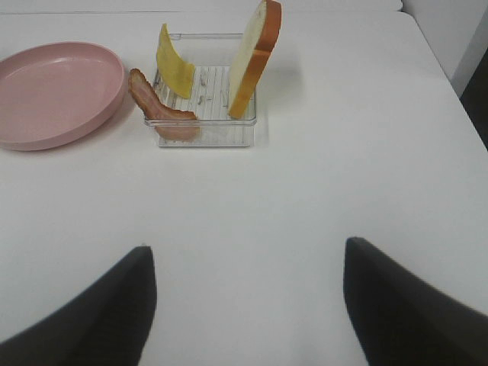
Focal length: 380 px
(1) For alignment with the slice @ x=261, y=32, what lateral step should the arm take?
Solution: right by 1.0 inches
(2) How far does the arm still need to advance before the fingertips are even with the slice @ x=261, y=32?
Solution: 12.7 inches
(3) Gripper vs the slice @ x=261, y=32 in the camera picture: move up or move down to point straight at it?
Solution: up
